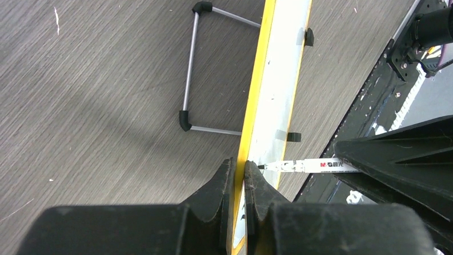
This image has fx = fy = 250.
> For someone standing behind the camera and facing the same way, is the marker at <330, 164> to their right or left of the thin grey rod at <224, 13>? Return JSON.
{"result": "right"}
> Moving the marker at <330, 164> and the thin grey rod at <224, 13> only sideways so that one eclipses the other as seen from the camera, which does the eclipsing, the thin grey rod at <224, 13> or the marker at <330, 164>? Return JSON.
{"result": "the marker"}
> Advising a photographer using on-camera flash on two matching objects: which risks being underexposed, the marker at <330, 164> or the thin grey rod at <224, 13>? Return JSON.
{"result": "the thin grey rod"}
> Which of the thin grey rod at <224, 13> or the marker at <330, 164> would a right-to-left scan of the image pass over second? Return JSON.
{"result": "the thin grey rod"}
